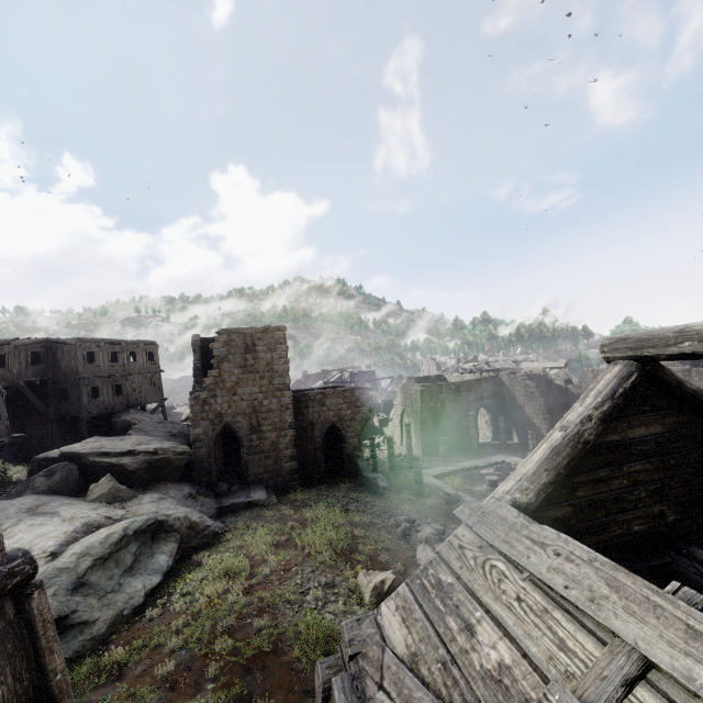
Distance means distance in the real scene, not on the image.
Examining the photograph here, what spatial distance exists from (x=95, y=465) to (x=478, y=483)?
2473cm

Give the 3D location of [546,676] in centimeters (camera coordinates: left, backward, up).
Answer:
(-132, -239, -220)

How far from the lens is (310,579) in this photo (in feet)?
38.4

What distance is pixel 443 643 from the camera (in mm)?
3012

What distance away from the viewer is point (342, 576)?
1219 cm

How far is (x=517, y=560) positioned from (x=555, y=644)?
68 cm

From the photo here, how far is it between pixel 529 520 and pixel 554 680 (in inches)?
56.3

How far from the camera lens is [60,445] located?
26266 mm

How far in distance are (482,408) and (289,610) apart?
3232 centimetres

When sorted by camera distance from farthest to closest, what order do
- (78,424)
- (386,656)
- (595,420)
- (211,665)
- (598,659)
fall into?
(78,424)
(211,665)
(595,420)
(386,656)
(598,659)

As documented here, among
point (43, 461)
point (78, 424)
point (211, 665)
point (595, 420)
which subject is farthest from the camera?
point (78, 424)

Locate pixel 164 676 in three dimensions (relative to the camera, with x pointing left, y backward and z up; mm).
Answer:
(4144, -7777, -7182)

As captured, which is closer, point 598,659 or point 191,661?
point 598,659

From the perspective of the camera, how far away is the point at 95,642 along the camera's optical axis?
9.23m

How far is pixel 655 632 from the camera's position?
7.07 feet

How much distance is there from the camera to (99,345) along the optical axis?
28.1m

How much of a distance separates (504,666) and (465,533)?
1.33 meters

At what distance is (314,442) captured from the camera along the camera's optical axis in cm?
2403

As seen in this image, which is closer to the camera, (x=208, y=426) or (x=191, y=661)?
(x=191, y=661)

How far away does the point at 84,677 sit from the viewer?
25.3 ft

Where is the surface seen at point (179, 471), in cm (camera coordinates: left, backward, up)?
(936, -1914, -655)

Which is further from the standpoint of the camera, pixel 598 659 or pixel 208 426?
pixel 208 426

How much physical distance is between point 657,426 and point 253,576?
12.2m
